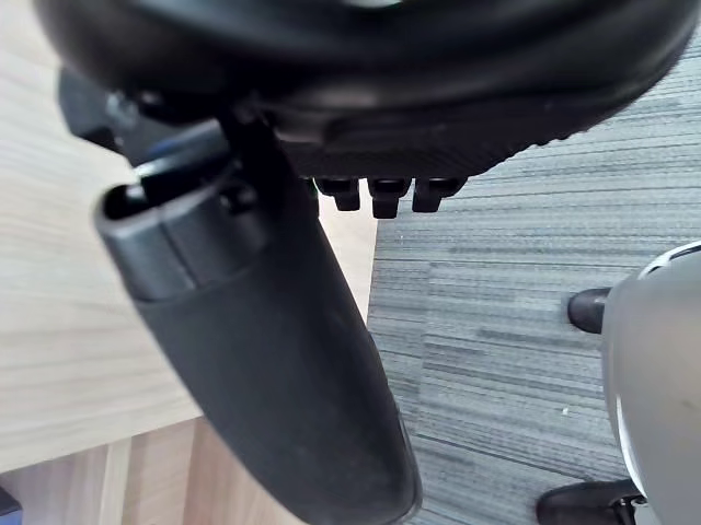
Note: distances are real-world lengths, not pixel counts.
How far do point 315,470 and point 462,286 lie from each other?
0.563 metres

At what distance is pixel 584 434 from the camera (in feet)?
1.595

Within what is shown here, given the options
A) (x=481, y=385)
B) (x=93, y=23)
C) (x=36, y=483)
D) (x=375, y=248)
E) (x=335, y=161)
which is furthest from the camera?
(x=375, y=248)

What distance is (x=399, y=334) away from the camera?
2.074ft

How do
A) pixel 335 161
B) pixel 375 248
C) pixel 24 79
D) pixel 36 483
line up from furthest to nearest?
pixel 375 248 → pixel 36 483 → pixel 24 79 → pixel 335 161

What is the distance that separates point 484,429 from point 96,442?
529 mm

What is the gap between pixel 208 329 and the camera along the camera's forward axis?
1.95 inches

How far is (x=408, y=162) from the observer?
0.226 ft

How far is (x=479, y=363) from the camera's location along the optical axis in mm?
563

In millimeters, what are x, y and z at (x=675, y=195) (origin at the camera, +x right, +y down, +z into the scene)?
(462, -101, 474)

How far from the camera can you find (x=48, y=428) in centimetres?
19.5

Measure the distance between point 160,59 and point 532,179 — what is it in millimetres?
621

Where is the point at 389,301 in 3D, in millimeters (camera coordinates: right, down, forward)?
(63, 73, 650)

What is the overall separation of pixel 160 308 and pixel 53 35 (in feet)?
0.132

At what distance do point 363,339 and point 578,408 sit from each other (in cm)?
57.9

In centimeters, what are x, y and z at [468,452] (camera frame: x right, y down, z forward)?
(18.6, 31.6, 55.3)

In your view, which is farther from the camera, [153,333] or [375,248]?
[375,248]

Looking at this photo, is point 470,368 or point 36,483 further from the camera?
point 470,368

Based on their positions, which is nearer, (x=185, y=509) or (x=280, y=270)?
(x=280, y=270)

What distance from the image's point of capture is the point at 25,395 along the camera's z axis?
18.4 centimetres

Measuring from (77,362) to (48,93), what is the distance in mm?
161

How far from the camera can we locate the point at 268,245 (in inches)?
1.92

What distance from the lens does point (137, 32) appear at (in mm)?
40
